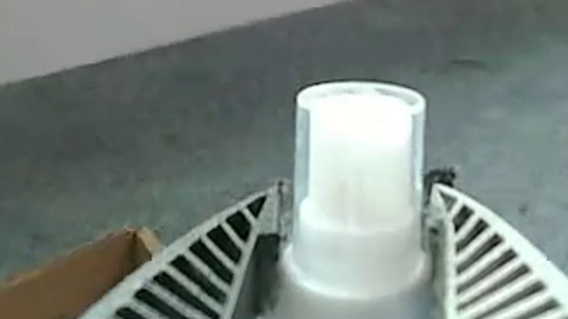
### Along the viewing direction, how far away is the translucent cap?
119 millimeters

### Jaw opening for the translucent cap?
20 millimeters

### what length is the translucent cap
34 millimeters

